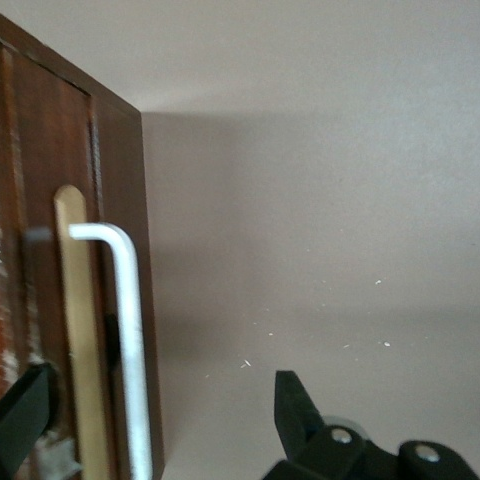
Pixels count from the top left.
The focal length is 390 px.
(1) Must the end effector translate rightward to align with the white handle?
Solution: No.
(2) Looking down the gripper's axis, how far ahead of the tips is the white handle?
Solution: Only counting the approach direction, the white handle is forward of the fingertip plane by 38 mm.
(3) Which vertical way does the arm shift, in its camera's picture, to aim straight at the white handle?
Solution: In my own camera frame, to point at the white handle I have to go up.
